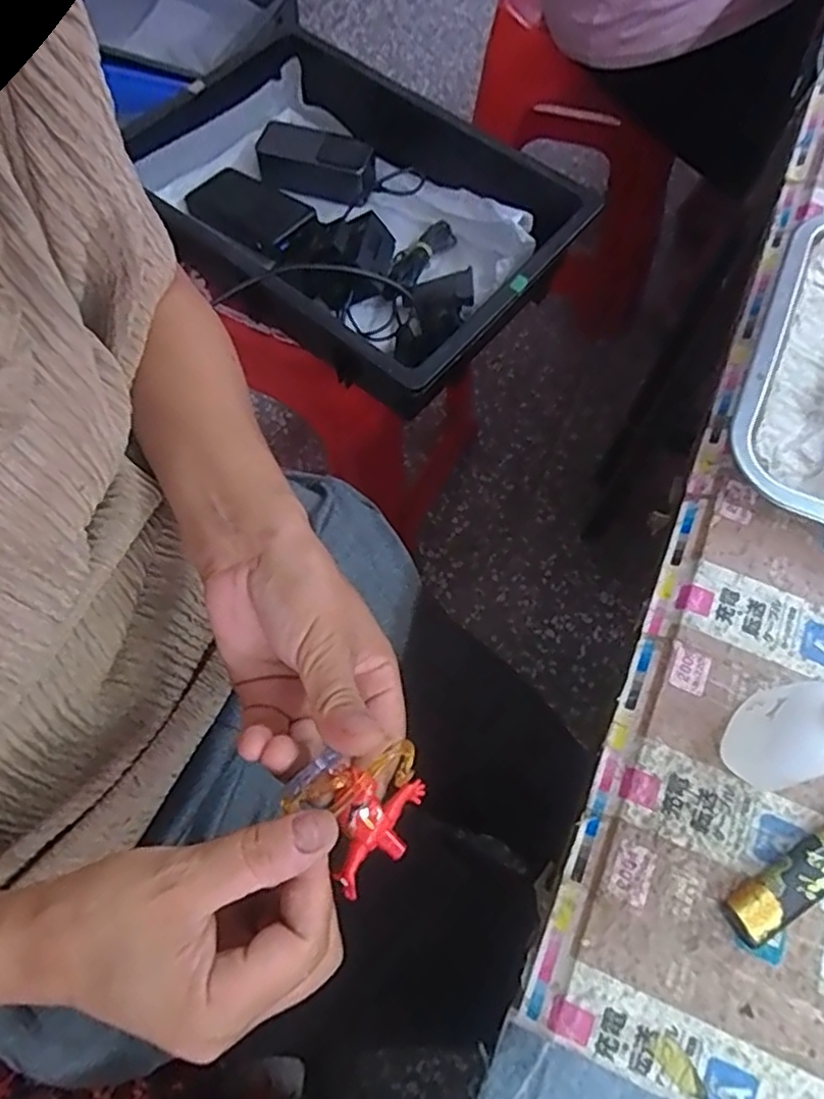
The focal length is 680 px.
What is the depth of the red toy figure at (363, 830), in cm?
27.1
